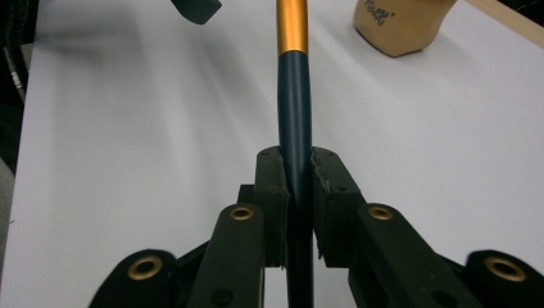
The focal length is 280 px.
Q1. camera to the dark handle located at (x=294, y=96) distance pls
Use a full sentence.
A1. The dark handle located at (x=294, y=96) sits 3.5 in from the camera.

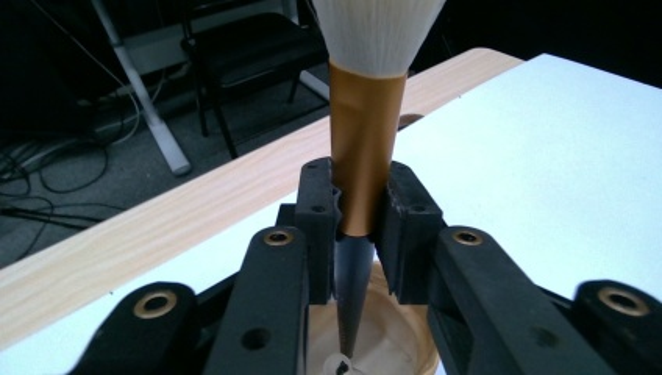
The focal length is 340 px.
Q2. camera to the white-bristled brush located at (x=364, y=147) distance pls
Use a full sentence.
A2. The white-bristled brush located at (x=364, y=147) sits 3.4 in from the camera.

